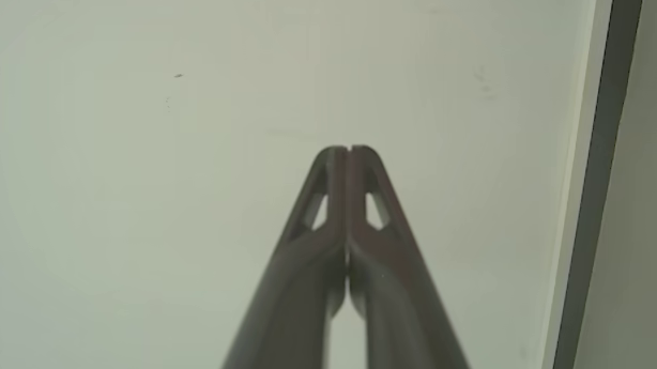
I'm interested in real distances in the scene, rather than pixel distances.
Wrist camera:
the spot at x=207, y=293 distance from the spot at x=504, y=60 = 54.2 centimetres
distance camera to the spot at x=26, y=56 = 62.4 centimetres
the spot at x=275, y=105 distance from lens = 67.1 centimetres
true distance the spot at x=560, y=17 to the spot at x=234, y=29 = 40.2 centimetres
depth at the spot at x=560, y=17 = 62.6 centimetres
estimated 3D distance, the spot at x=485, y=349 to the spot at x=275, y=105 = 55.9 centimetres
